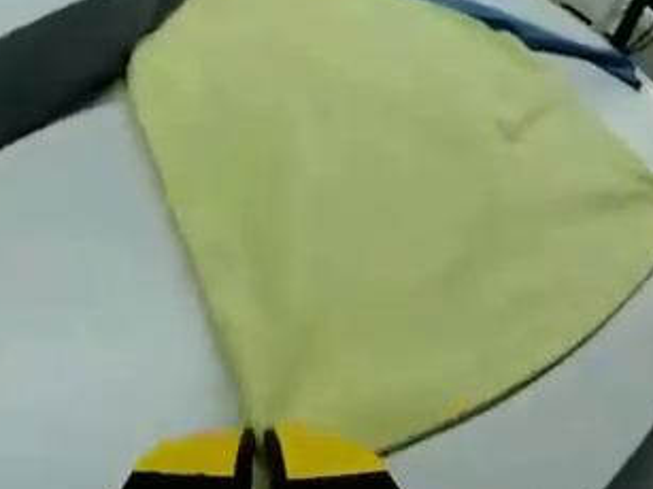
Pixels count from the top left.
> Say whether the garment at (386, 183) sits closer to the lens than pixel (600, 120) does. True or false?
True.
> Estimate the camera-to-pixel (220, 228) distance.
177 millimeters.
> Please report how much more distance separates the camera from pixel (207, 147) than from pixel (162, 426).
79 millimeters.
